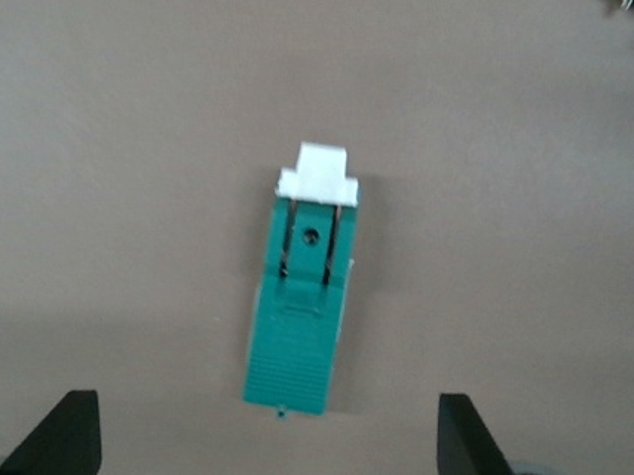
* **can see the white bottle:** False.
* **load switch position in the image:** (309,291)
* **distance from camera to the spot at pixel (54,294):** 32.9 cm.
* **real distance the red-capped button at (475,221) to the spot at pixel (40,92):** Can't see any red-capped button.
